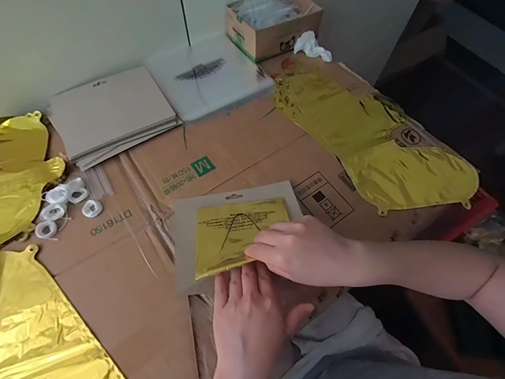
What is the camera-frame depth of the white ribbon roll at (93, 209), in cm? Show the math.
Opposite edges: (81, 208), (103, 208)
Physical size across the view ≈ 3.3 cm
Apparent size = 103 − 81 = 22 px
Focal length ≈ 270 px
Depth = focal length × physical size ÷ apparent size = 270 × 3.3 ÷ 22 = 40.5 cm
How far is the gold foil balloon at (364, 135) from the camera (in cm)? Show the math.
Opposite edges: (296, 73), (469, 208)
Physical size across the view ≈ 43.0 cm
Apparent size = √((469 − 296)² + (208 − 73)²) = 219 px
Depth = focal length × physical size ÷ apparent size = 270 × 43.0 ÷ 219 = 53.0 cm
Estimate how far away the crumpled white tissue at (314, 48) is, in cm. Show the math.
Opposite edges: (293, 47), (332, 57)
Physical size across the view ≈ 9.1 cm
Apparent size = √((332 − 293)² + (57 − 47)²) = 40 px
Depth = focal length × physical size ÷ apparent size = 270 × 9.1 ÷ 40 = 61.4 cm
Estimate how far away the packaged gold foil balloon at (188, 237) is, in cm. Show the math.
Opposite edges: (173, 215), (302, 215)
Physical size across the view ≈ 19.0 cm
Apparent size = 302 − 173 = 129 px
Depth = focal length × physical size ÷ apparent size = 270 × 19.0 ÷ 129 = 39.8 cm
